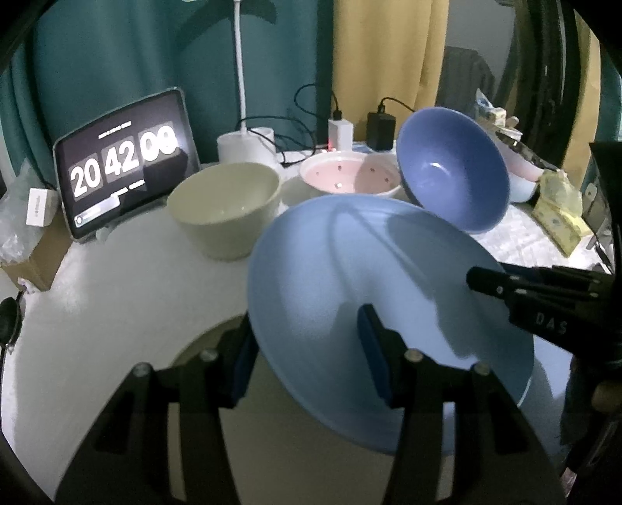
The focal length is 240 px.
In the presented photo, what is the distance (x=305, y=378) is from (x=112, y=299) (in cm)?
24.2

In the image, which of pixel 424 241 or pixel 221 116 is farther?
pixel 221 116

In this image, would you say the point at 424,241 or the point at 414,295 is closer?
the point at 414,295

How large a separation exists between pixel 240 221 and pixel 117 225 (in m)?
0.264

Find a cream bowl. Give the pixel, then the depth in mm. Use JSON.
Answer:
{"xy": [226, 202], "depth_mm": 284}

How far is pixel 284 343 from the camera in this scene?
10.0 cm

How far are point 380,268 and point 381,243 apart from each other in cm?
2.4

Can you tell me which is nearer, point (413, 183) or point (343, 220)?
point (343, 220)

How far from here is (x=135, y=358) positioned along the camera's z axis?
15.5 cm

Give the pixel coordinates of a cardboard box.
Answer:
[35,253]

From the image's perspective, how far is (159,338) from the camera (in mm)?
172

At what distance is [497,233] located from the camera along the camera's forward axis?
26.9 cm

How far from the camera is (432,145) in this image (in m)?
0.281

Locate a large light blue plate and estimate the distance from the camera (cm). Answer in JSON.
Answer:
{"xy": [350, 272], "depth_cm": 16.2}

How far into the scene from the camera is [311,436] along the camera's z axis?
0.125m

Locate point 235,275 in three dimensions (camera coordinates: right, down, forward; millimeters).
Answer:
(-73, 24, 229)

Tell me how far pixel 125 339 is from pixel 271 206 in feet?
0.635

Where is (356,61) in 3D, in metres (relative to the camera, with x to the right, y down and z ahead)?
(0.078, -0.319, 0.302)

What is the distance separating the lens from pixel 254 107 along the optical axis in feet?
1.114

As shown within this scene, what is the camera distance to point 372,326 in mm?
96

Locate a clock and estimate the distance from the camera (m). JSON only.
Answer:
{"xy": [124, 163], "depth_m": 0.266}
